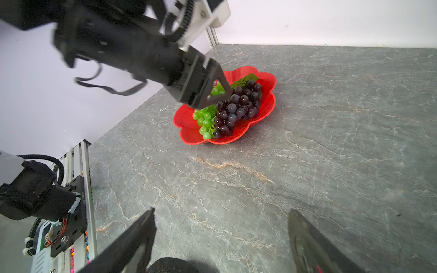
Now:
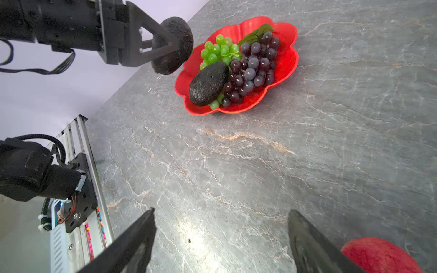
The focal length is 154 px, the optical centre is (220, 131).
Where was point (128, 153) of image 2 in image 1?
[124, 177]
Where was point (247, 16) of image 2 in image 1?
[241, 63]
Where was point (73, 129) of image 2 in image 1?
[76, 153]
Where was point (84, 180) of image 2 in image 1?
[78, 202]
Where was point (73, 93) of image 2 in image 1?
[83, 120]
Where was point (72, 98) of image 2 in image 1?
[81, 125]
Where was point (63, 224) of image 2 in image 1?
[48, 247]
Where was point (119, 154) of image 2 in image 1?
[116, 178]
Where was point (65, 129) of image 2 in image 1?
[68, 153]
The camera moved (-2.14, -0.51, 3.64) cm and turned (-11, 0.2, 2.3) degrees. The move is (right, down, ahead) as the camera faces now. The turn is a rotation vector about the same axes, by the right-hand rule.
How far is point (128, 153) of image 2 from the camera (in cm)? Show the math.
Same point in image 1: (124, 177)
Lens distortion: small
With the camera's turn undone = (124, 177) rotated by (11, -0.2, -2.3) degrees = (128, 150)
Parallax in y = 150 − 153 = -3 px, too small to triangulate
Depth ≈ 36.8 cm
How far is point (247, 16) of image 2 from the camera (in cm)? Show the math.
Same point in image 1: (241, 63)
Lens distortion: small, but non-square pixels can throw off triangulation
Depth ≈ 46.1 cm
